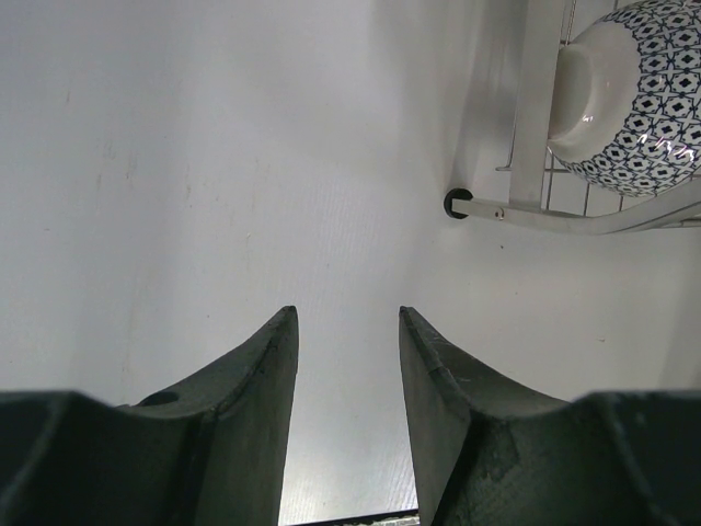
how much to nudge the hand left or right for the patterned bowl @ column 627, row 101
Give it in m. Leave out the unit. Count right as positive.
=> 0.143
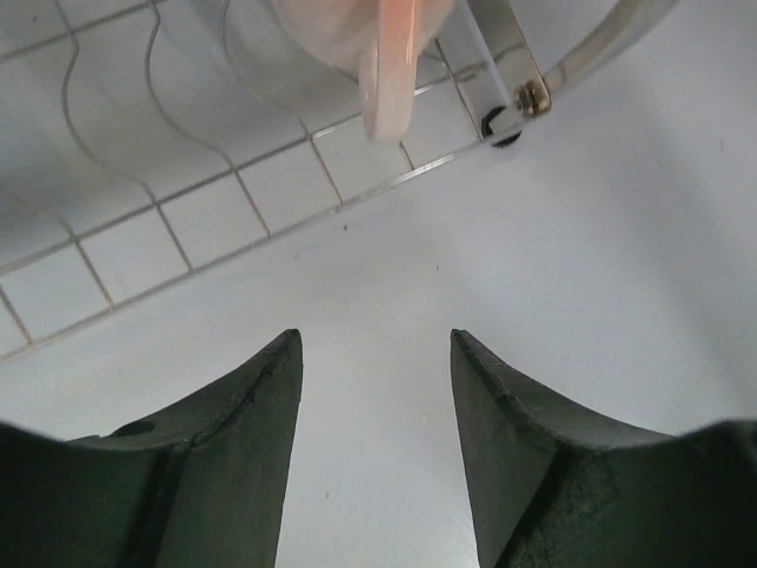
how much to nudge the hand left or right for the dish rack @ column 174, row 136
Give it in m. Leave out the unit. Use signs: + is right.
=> -0.111
